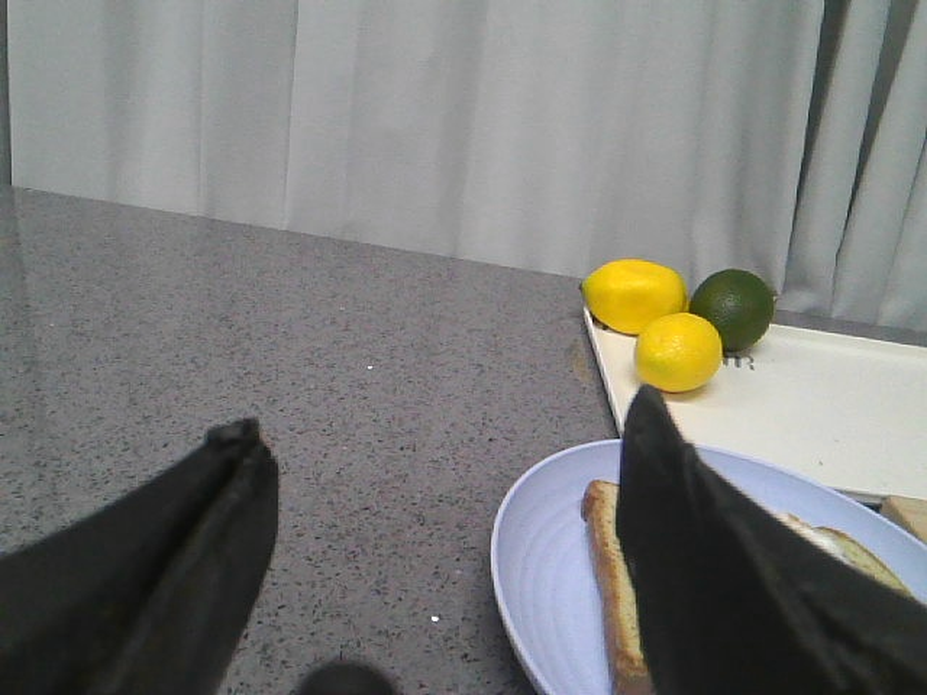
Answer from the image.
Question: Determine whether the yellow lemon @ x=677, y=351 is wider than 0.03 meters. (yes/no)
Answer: yes

